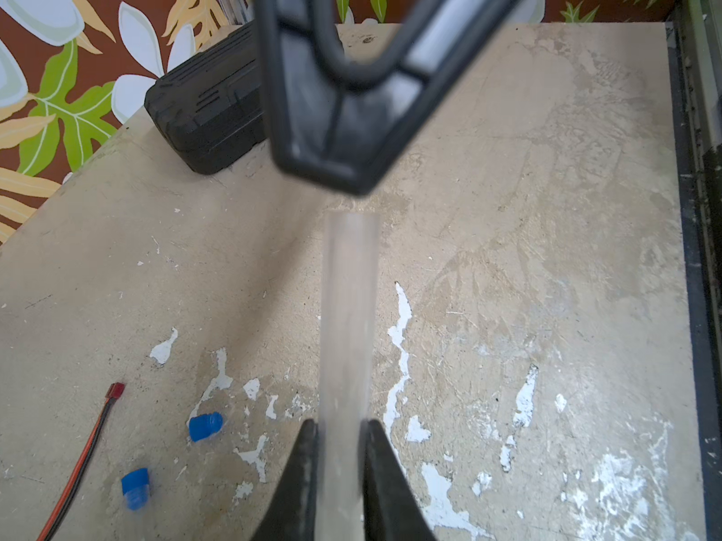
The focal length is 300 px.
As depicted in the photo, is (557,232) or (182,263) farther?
(182,263)

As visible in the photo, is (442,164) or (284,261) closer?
(284,261)

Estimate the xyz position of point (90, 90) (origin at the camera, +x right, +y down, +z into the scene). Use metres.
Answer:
(-0.410, -0.255, 0.429)

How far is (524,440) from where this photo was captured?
0.20 metres

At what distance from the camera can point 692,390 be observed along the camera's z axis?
8.21 inches

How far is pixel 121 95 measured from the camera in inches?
18.45

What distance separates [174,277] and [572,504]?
35.7 cm

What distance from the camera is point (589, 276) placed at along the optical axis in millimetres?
251

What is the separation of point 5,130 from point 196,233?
0.30 meters

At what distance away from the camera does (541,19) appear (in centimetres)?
46.1

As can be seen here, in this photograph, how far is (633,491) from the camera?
0.19 metres

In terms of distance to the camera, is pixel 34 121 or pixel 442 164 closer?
pixel 442 164

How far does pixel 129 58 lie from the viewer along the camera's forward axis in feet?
1.53

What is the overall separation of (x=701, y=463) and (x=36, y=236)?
0.66m

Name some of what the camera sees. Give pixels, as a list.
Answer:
- blurred test tube (349,305)

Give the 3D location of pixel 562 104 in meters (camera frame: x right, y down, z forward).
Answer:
(0.218, -0.170, 0.346)

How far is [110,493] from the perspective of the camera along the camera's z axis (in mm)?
214

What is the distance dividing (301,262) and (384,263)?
80 mm
